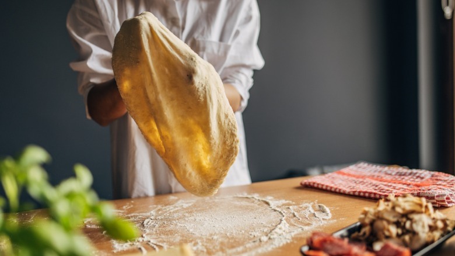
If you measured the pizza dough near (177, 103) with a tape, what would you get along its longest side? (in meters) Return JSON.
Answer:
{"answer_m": 0.360}
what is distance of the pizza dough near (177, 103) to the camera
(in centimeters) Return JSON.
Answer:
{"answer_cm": 117.9}
